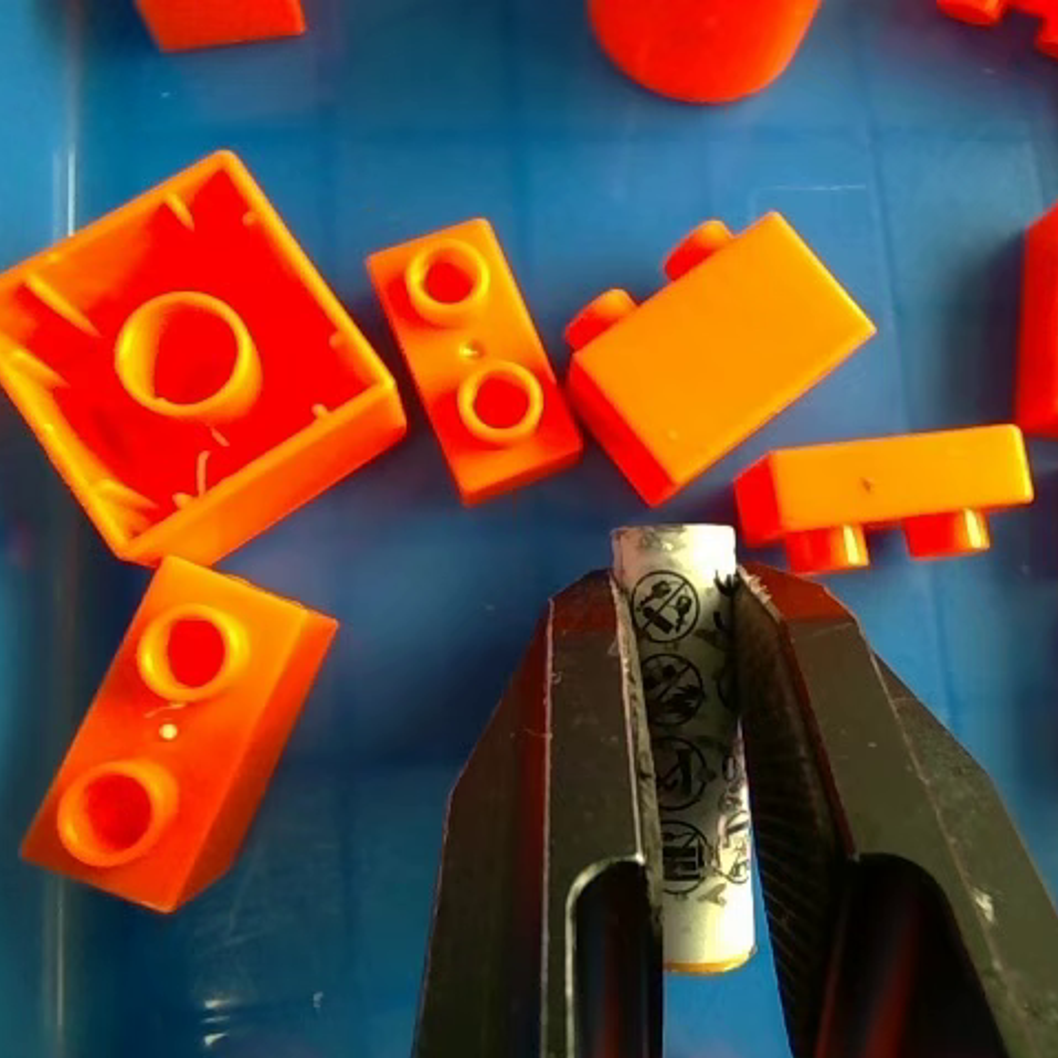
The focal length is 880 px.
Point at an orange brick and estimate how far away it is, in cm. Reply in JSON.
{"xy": [144, 818], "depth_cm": 8.3}
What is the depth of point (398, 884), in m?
0.098
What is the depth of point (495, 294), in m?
0.102
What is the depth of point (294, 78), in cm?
11.5
